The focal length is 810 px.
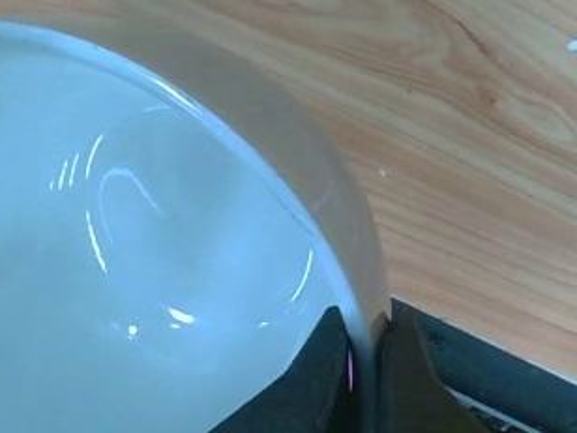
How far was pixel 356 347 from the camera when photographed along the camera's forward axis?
120mm

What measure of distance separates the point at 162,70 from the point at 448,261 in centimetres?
15.5

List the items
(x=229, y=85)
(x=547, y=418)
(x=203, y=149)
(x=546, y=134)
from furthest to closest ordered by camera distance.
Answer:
(x=547, y=418)
(x=546, y=134)
(x=203, y=149)
(x=229, y=85)

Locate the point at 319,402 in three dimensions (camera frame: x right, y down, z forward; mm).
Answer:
(4, 22, 98)

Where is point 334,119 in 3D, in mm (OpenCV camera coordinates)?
(15, -31, 255)

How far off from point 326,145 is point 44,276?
8.1 centimetres

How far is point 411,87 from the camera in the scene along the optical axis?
0.796 feet

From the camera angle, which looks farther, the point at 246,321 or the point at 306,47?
the point at 306,47

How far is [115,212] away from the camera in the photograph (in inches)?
7.44

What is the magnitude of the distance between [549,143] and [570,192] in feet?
0.053

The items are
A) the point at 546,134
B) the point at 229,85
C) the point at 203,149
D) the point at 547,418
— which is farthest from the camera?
the point at 547,418

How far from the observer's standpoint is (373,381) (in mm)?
104

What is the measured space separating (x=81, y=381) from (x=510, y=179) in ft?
0.438

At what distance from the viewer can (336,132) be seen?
0.256 metres

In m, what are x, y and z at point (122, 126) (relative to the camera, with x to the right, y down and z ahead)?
(-0.035, -0.019, 0.180)

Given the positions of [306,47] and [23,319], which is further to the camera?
[306,47]

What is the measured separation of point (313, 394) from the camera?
0.100 meters

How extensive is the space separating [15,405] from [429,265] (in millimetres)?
130

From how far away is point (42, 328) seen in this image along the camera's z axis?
0.188 m

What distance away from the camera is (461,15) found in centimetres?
23.1

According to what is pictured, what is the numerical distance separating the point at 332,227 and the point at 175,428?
8.4cm

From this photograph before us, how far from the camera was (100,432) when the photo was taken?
0.608ft

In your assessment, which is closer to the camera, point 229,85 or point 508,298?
point 229,85
